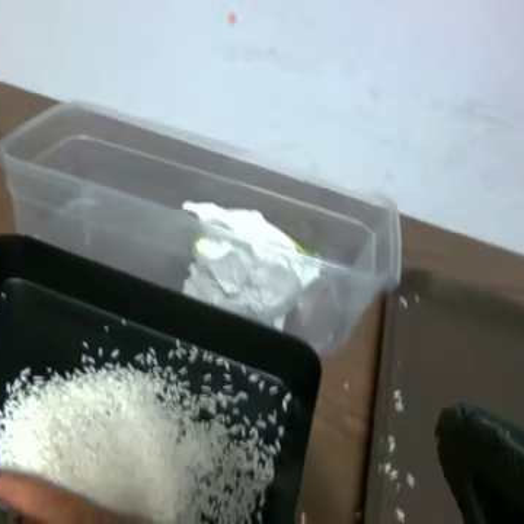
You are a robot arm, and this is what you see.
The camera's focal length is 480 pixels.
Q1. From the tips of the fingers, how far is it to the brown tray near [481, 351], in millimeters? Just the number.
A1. 411

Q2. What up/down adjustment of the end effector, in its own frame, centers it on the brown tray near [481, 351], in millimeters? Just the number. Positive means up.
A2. -186

